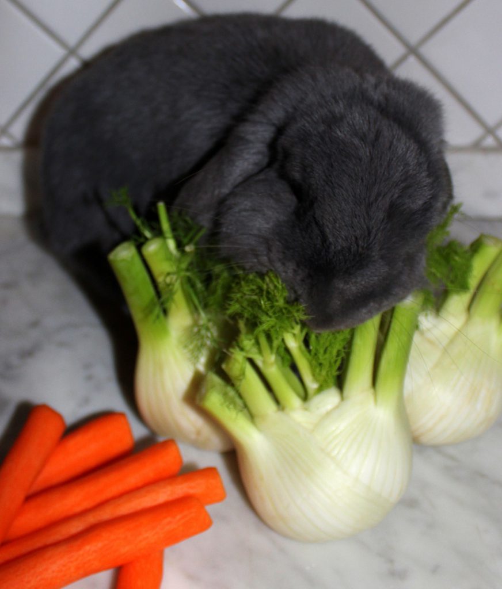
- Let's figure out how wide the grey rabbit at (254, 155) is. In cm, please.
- ~15.4 centimetres.
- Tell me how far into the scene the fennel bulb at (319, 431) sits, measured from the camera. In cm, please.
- ~58.2 centimetres.
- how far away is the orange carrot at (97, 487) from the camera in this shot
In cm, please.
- ~60.2 centimetres.
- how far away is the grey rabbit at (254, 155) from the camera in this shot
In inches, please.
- ~24.1 inches.
